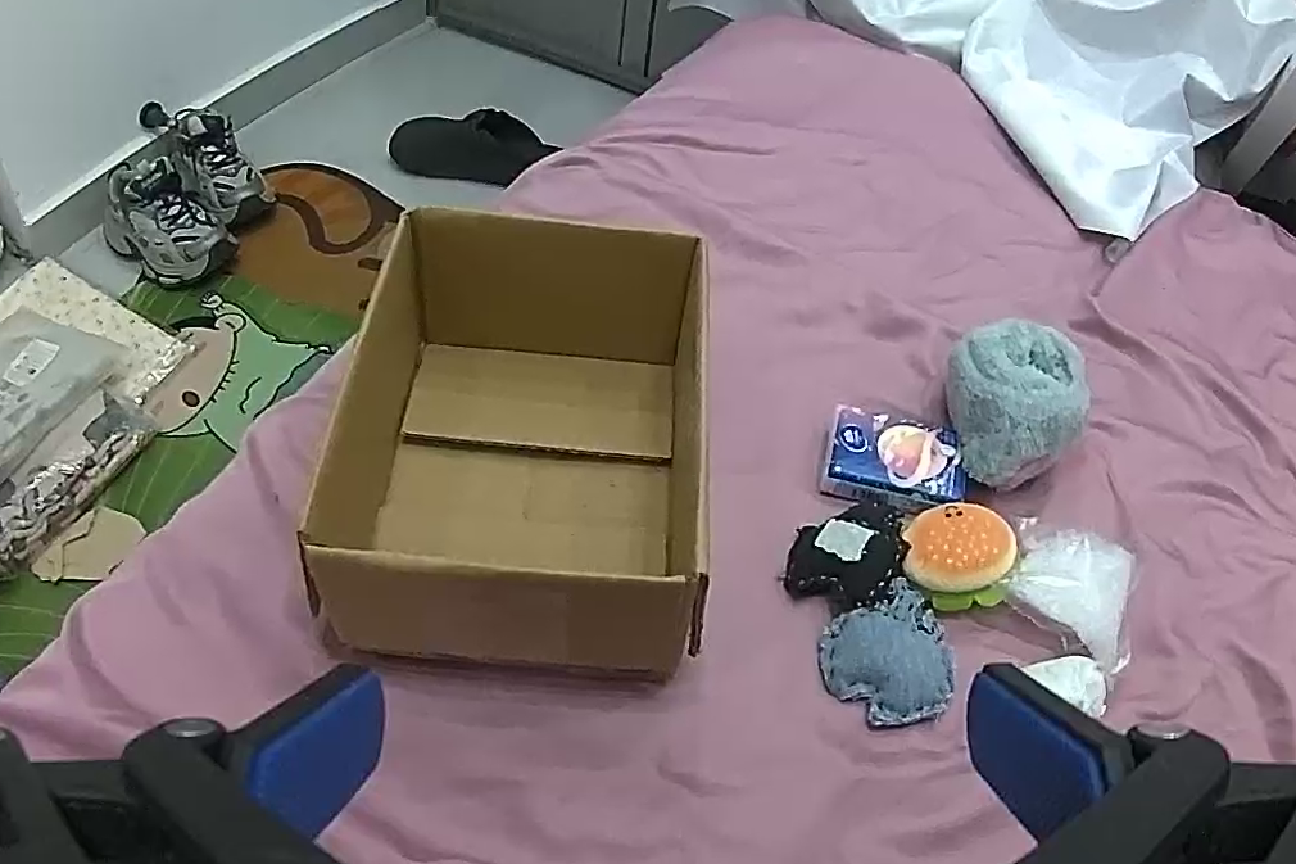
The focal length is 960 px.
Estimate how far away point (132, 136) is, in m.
1.190
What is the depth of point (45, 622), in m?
0.790
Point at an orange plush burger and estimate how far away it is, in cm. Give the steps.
Pixel: (963, 548)
Edge pixels: (960, 503), (960, 609)
Size in pixels = 609 - 503 = 106 px
Physical size ~ 5.0 cm
Distance = focal length * physical size / size in pixels = 960 * 5.0 / 106 = 45.3 cm
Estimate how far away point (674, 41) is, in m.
1.439
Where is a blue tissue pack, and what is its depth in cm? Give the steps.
Pixel: (906, 461)
Edge pixels: (828, 448), (965, 474)
Size in pixels = sqrt((965 - 828)**2 + (474 - 448)**2) = 139 px
Physical size ~ 7.0 cm
Distance = focal length * physical size / size in pixels = 960 * 7.0 / 139 = 48.3 cm
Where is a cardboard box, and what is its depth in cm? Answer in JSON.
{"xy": [507, 489], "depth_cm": 45.0}
